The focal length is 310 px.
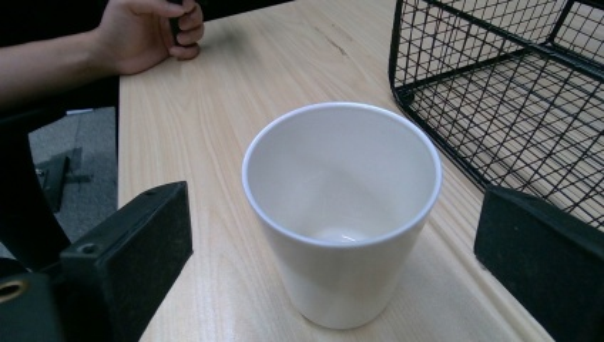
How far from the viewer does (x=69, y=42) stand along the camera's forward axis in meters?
0.337

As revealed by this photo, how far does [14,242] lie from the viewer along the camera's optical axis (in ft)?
1.320

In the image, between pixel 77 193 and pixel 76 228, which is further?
pixel 77 193

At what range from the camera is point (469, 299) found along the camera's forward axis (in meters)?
0.176

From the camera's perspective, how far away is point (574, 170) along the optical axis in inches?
8.87

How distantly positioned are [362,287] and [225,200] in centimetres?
14.5

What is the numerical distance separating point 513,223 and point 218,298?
164mm

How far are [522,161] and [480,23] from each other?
0.357 feet

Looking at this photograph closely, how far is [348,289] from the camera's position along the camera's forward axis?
122 mm

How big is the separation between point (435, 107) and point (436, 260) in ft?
0.509

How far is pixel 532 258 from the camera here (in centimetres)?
7.4

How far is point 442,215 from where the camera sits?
214 mm

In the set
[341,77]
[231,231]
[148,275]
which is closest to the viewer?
[148,275]

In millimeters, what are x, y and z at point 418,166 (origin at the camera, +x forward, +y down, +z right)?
(125, -2, 47)

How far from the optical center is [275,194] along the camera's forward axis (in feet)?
0.487

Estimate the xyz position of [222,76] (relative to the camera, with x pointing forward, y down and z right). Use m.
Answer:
(0.362, -0.111, -0.092)

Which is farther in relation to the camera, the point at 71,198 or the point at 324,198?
the point at 71,198

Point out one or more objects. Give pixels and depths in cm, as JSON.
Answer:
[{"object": "white cup", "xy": [342, 214], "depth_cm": 19.0}]
